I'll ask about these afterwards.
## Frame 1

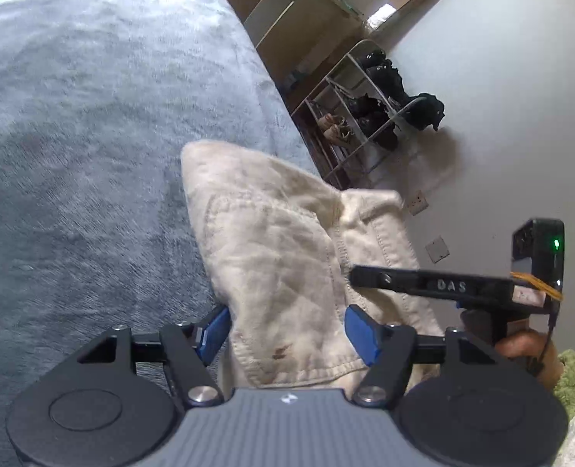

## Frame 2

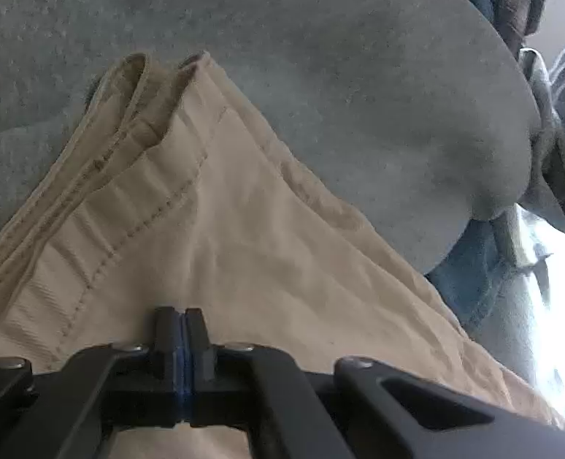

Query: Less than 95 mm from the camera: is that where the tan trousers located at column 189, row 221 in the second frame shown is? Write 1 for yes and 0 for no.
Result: 0
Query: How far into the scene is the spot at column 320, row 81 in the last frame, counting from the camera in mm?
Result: That's 269 mm.
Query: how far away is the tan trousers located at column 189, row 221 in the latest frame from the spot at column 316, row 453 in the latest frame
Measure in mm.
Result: About 84 mm, straight-line.
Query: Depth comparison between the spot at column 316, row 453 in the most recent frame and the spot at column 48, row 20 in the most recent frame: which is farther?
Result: The spot at column 48, row 20 in the most recent frame, it's more distant.
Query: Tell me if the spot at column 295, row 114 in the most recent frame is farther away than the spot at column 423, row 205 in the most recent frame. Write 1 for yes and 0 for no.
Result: 0
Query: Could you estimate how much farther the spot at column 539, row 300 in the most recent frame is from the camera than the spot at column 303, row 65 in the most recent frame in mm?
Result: Approximately 285 mm.
